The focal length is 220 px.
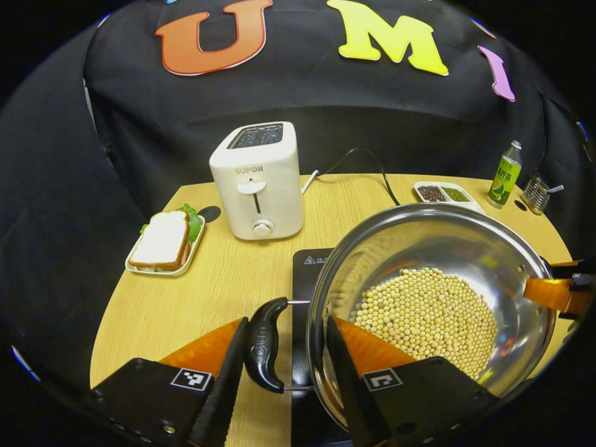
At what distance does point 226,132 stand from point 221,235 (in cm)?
30.0

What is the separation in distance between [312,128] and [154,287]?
0.501 meters

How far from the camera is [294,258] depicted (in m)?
0.257

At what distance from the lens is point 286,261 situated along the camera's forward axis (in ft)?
1.018

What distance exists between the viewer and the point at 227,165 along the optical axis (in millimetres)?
244

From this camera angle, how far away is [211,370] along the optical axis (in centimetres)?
6.9

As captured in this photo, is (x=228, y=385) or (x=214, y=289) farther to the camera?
(x=214, y=289)

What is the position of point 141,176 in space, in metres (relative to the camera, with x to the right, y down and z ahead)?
(-0.467, -0.166, 0.507)

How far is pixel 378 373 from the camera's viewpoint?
0.062 m

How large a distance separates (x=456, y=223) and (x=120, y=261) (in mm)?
782

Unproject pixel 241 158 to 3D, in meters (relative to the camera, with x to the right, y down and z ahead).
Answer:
(-0.068, -0.090, 0.245)

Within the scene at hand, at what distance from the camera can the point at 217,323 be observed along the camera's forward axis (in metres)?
0.228

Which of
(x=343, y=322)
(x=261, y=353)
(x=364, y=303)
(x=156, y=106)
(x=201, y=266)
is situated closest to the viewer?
(x=261, y=353)

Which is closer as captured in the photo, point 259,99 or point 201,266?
point 201,266

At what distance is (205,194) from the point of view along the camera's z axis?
470 millimetres

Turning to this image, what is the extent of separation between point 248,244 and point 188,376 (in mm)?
288

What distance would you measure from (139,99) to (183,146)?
0.219 metres

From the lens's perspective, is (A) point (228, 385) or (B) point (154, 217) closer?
(A) point (228, 385)

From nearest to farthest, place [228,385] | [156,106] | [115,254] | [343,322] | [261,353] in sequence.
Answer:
[228,385] < [261,353] < [343,322] < [156,106] < [115,254]

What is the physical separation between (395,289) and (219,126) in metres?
0.520

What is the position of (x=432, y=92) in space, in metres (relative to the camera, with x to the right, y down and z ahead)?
(0.368, -0.413, 0.397)

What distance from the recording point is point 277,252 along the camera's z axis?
1.070 ft

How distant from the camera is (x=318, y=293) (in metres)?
0.135
